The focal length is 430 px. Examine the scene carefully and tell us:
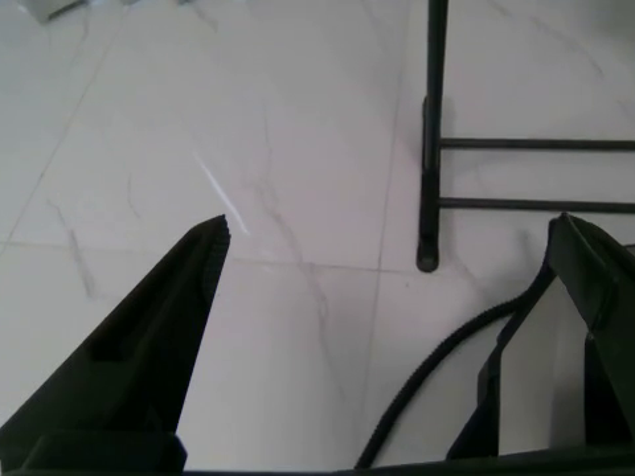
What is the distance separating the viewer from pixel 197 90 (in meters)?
1.08

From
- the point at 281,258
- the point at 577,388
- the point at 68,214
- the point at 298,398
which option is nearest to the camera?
the point at 577,388

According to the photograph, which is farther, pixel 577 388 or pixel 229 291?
pixel 229 291

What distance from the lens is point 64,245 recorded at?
949 millimetres

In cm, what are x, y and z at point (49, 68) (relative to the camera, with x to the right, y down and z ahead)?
(-71.6, -45.7, 121.6)

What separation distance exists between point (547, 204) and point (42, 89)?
1259mm

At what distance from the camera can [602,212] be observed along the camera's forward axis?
75.2 cm

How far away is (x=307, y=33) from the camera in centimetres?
110.8

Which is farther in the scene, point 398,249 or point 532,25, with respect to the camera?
point 532,25

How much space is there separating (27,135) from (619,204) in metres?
1.34

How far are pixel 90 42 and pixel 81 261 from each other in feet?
2.21

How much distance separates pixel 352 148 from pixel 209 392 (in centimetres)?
55.1

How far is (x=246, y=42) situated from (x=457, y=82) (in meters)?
0.55

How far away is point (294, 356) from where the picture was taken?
0.75m

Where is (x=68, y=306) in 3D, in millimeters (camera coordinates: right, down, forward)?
(-484, 133, 881)

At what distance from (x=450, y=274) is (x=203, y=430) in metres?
0.50

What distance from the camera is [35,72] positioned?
1221 mm

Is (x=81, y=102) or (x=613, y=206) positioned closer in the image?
(x=613, y=206)

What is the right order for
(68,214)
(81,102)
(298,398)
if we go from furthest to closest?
(81,102), (68,214), (298,398)

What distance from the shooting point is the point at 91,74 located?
117.7cm

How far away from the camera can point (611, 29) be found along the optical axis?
3.085 ft

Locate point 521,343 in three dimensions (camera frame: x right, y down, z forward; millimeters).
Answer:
(232, 120, 469)

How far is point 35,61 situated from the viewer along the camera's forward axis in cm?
124.0
